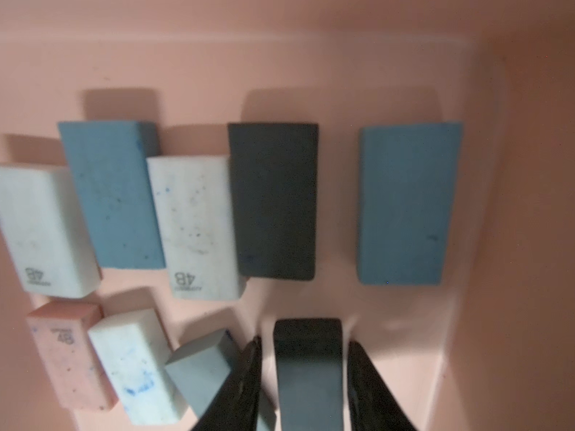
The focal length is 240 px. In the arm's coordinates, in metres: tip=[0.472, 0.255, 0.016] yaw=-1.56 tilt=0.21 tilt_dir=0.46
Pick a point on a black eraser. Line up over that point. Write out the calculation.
Black eraser: pixel (306, 373)
Where the gripper would land: (308, 353)
Offset right in the picture: about 0.000 m
Offset up in the picture: about 0.001 m
Picture right, in the arm's axes = (cos(yaw), sin(yaw)) = (cos(-1.56), sin(-1.56)) = (0.011, -1.000)
Picture up, in the arm's axes = (-sin(yaw), cos(yaw)) = (1.000, 0.011)
Move = offset right * picture right + offset up * picture up = 0.000 * (0.011, -1.000) + 0.001 * (1.000, 0.011) = (0.001, 0.000) m
Target = tip + move = (0.472, 0.255) + (0.001, 0.000) = (0.473, 0.255) m
Distance to move = sqrt(0.001^2 + 0.000^2) = 0.001 m
Lined up already (within 0.02 m)? 0.001 < 0.02, so yes
